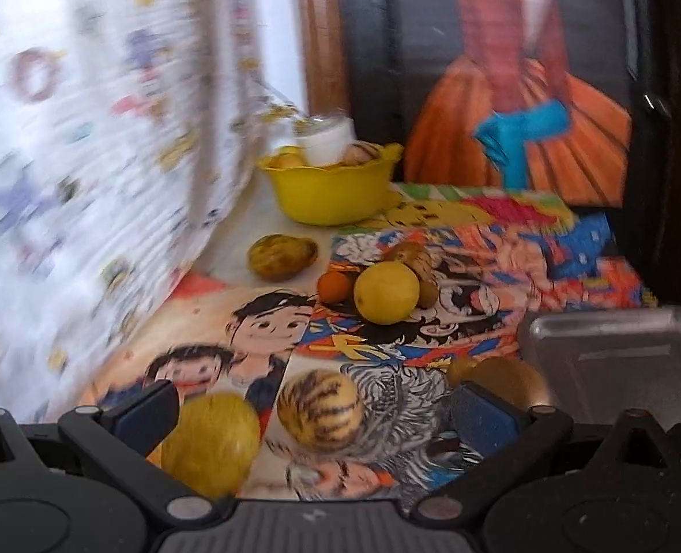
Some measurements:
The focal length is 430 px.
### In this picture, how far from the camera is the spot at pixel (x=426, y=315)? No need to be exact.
0.39 meters.

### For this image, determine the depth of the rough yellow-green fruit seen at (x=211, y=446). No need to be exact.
0.21 meters.

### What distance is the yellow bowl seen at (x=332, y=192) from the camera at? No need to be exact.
0.57 meters.

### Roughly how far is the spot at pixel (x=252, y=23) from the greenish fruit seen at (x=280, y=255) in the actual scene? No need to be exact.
0.44 meters.

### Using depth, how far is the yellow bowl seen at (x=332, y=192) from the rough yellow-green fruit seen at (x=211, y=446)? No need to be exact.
0.42 meters.

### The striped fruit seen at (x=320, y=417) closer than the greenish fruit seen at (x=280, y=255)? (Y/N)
Y.

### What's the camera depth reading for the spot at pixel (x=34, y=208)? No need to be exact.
0.20 meters.

